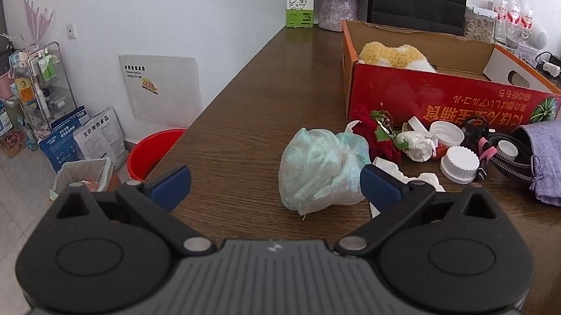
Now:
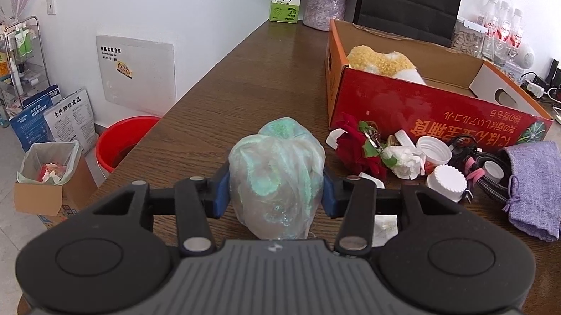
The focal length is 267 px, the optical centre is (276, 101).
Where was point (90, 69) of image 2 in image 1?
[115, 88]
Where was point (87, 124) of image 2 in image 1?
[116, 142]
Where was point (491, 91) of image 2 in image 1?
[503, 74]
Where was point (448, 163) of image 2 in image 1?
[461, 144]
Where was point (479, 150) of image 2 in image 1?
[491, 130]
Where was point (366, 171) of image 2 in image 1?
[381, 156]
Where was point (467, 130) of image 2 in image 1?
[478, 111]
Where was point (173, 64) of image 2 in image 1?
[197, 77]
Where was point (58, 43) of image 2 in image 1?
[81, 65]
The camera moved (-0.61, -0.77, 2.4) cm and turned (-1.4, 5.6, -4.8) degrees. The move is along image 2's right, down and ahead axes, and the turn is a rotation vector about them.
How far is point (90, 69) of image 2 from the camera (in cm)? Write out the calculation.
In image 1: (115, 88)
Lens distortion: too large to triangulate
Estimated depth ≈ 102.3 cm
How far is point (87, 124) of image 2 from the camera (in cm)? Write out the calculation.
In image 1: (116, 142)
Lens distortion: too large to triangulate
Estimated depth ≈ 110.8 cm
